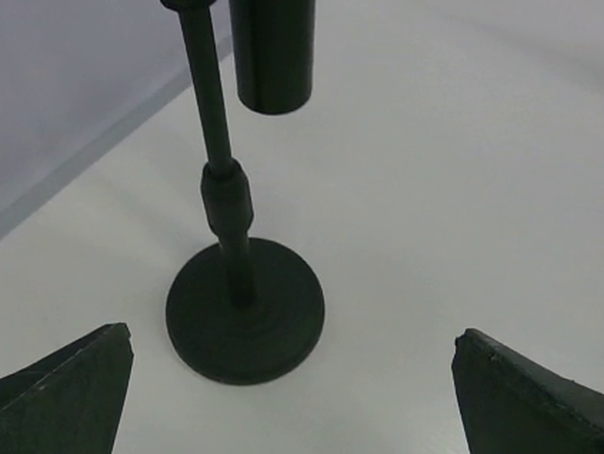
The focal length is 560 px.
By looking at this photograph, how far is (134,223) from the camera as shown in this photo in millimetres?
432

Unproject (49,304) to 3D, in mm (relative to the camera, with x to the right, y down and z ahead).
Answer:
(-181, 56, 390)

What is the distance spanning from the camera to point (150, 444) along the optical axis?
33.5 cm

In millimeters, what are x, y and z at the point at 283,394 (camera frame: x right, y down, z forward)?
(-12, 109, 355)

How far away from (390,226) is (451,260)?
0.173ft

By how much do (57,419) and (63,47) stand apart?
0.399 m

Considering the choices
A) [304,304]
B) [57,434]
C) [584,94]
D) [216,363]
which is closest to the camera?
[57,434]

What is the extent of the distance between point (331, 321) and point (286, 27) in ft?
0.708

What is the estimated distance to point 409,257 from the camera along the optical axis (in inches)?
16.39

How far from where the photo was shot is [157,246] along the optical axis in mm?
420

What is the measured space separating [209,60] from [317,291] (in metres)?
0.209

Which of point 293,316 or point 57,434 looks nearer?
point 57,434

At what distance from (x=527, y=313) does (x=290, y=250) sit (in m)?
0.172

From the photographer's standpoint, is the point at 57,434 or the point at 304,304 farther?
the point at 304,304

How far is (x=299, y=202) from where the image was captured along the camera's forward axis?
0.445 metres

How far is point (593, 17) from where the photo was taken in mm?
581

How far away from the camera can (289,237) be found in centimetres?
42.6

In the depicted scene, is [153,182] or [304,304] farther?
[153,182]

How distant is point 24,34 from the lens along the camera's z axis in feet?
1.318

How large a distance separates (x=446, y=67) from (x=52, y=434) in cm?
50.9

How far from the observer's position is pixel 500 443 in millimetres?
113

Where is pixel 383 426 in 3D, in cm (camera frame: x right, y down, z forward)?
(5.1, 12.6, 34.5)

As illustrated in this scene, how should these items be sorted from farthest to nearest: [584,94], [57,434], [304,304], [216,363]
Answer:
[584,94] → [304,304] → [216,363] → [57,434]
